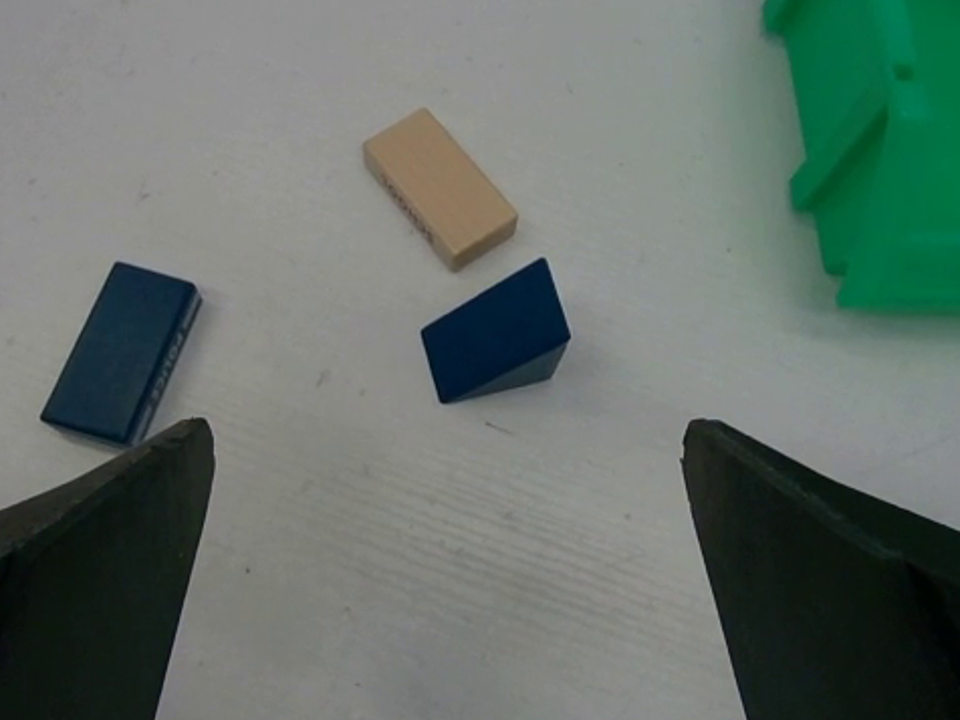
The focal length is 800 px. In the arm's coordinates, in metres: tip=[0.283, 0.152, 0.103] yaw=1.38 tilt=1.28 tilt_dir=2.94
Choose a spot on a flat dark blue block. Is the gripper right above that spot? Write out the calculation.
Flat dark blue block: pixel (126, 351)
Where the gripper would land: (443, 525)
Offset right in the picture ≈ -0.105 m
Offset up in the picture ≈ 0.052 m
Picture right, in the arm's axes = (cos(yaw), sin(yaw)) = (cos(1.38), sin(1.38)) = (0.190, 0.982)
Picture up, in the arm's axes = (-sin(yaw), cos(yaw)) = (-0.982, 0.190)
Move = offset right × picture right + offset up × picture up = -0.105 × (0.190, 0.982) + 0.052 × (-0.982, 0.190) = (-0.071, -0.093) m
Goal = tip + move = (0.283, 0.152) + (-0.071, -0.093) = (0.212, 0.059) m
Length of the move = √((-0.071)² + (-0.093)²) = 0.117 m
Lined up (within 0.02 m)? 0.117 ≥ 0.02, so no
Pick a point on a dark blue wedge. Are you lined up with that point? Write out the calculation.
Dark blue wedge: pixel (497, 337)
Where the gripper would land: (443, 525)
Offset right in the picture ≈ 0.016 m
Offset up in the picture ≈ 0.055 m
Picture right, in the arm's axes = (cos(yaw), sin(yaw)) = (cos(1.38), sin(1.38)) = (0.190, 0.982)
Picture up, in the arm's axes = (-sin(yaw), cos(yaw)) = (-0.982, 0.190)
Move = offset right × picture right + offset up × picture up = 0.016 × (0.190, 0.982) + 0.055 × (-0.982, 0.190) = (-0.051, 0.026) m
Goal = tip + move = (0.283, 0.152) + (-0.051, 0.026) = (0.232, 0.178) m
Length of the move = √((-0.051)² + 0.026²) = 0.057 m
Lined up (within 0.02 m)? 0.057 ≥ 0.02, so no
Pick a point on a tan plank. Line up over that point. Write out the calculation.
Tan plank: pixel (440, 188)
Where the gripper would land: (443, 525)
Offset right in the picture ≈ -0.002 m
Offset up in the picture ≈ 0.117 m
Picture right, in the arm's axes = (cos(yaw), sin(yaw)) = (cos(1.38), sin(1.38)) = (0.190, 0.982)
Picture up, in the arm's axes = (-sin(yaw), cos(yaw)) = (-0.982, 0.190)
Move = offset right × picture right + offset up × picture up = -0.002 × (0.190, 0.982) + 0.117 × (-0.982, 0.190) = (-0.115, 0.020) m
Goal = tip + move = (0.283, 0.152) + (-0.115, 0.020) = (0.168, 0.172) m
Length of the move = √((-0.115)² + 0.020²) = 0.117 m
Lined up before moving (within 0.02 m)? 0.117 ≥ 0.02, so no
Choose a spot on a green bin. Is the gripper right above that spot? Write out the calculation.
Green bin: pixel (950, 95)
Where the gripper would land: (443, 525)
Offset right in the picture ≈ 0.214 m
Offset up in the picture ≈ 0.180 m
Picture right, in the arm's axes = (cos(yaw), sin(yaw)) = (cos(1.38), sin(1.38)) = (0.190, 0.982)
Picture up, in the arm's axes = (-sin(yaw), cos(yaw)) = (-0.982, 0.190)
Move = offset right × picture right + offset up × picture up = 0.214 × (0.190, 0.982) + 0.180 × (-0.982, 0.190) = (-0.136, 0.244) m
Goal = tip + move = (0.283, 0.152) + (-0.136, 0.244) = (0.147, 0.396) m
Length of the move = √((-0.136)² + 0.244²) = 0.279 m
Lined up (within 0.02 m)? 0.279 ≥ 0.02, so no
